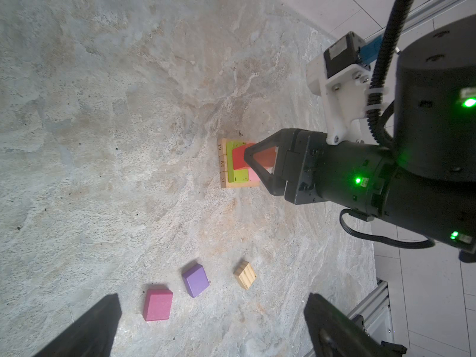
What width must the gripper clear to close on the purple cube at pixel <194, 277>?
Approximately 3.1 cm

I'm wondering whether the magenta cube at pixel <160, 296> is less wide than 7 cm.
Yes

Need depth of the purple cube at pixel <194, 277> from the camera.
Approximately 27.7 cm

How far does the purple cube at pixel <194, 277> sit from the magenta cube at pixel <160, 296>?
Approximately 5.0 cm

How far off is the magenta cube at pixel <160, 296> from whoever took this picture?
Approximately 24.8 cm

